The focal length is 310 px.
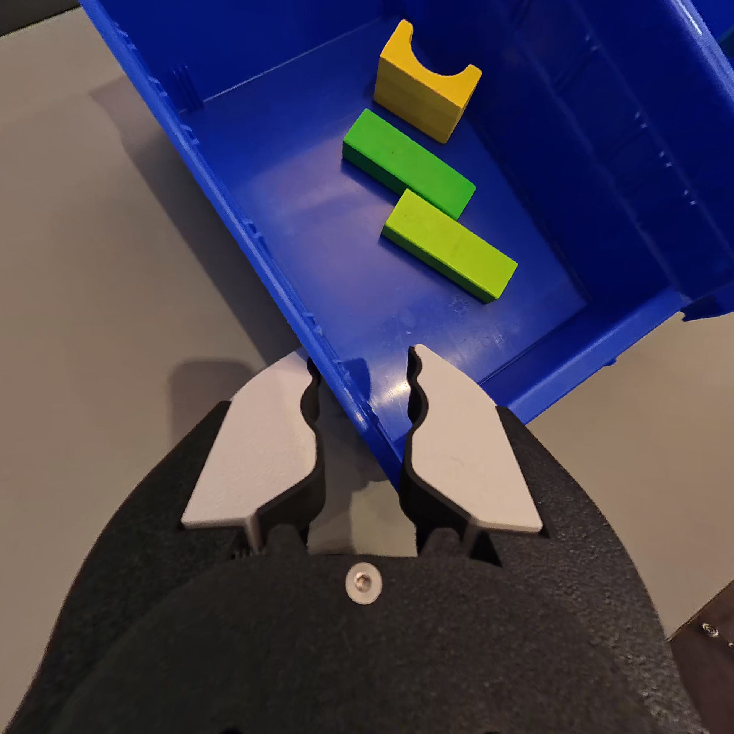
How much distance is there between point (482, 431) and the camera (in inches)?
3.31

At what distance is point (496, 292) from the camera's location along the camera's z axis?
20.4cm

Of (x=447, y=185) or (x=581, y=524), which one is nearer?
(x=581, y=524)

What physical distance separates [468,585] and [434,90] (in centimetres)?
25.3

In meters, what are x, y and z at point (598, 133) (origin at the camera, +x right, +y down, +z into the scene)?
(0.130, -0.131, 0.172)

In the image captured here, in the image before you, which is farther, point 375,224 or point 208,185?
point 375,224

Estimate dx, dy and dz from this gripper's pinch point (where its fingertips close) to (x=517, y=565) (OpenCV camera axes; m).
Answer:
(0.028, 0.044, -0.089)

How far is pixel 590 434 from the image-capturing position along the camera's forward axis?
0.739 feet

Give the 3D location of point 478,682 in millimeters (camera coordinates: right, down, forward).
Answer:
(14, 41, 40)

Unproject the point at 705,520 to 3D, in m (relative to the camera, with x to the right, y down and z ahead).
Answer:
(0.254, 0.115, 0.231)

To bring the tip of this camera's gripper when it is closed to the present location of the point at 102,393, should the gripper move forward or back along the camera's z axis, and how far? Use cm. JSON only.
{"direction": "forward", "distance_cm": 4.3}

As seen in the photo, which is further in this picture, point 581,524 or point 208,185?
point 208,185

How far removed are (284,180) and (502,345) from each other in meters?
0.186

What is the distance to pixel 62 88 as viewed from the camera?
0.196 meters

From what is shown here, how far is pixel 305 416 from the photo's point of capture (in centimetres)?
9.6

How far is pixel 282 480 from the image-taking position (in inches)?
2.75

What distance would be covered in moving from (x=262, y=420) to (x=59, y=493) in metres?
0.188

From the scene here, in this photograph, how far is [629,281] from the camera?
198mm

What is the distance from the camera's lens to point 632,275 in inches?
7.70

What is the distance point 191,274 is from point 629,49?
259mm

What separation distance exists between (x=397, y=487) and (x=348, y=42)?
29.5 centimetres

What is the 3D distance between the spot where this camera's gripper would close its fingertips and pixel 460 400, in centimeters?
6.0

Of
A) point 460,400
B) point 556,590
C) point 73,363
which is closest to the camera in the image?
point 556,590

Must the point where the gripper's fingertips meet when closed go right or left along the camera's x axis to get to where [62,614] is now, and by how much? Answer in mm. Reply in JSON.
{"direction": "left", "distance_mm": 47}

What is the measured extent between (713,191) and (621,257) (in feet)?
0.166

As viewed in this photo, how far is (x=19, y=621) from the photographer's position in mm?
174

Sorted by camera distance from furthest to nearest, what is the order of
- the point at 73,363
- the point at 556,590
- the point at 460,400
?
the point at 73,363
the point at 460,400
the point at 556,590
